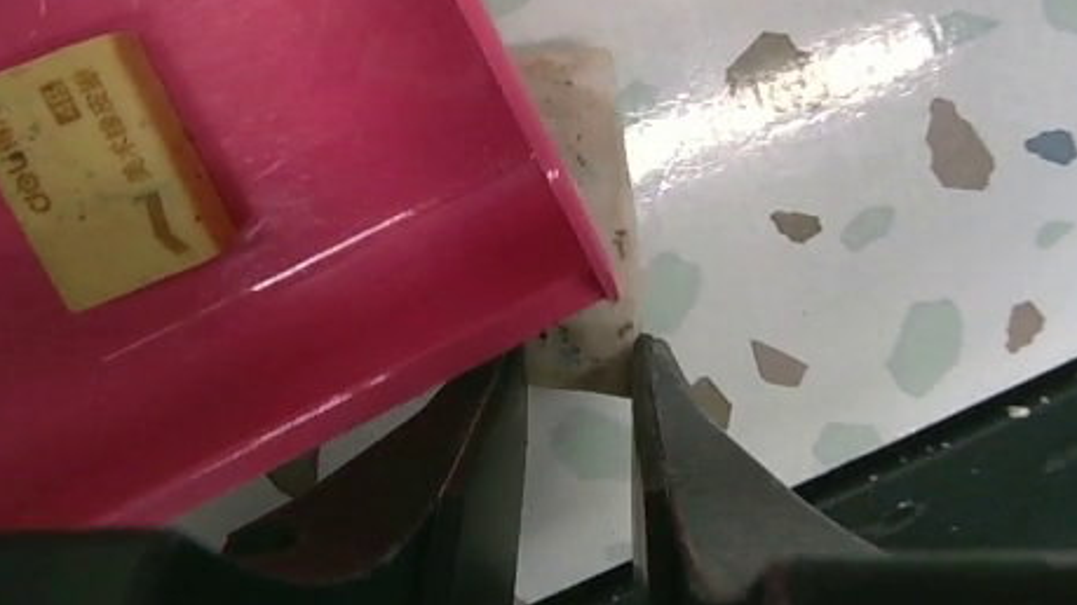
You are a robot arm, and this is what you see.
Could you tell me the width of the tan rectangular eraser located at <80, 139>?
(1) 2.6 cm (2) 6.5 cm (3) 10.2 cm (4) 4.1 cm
1

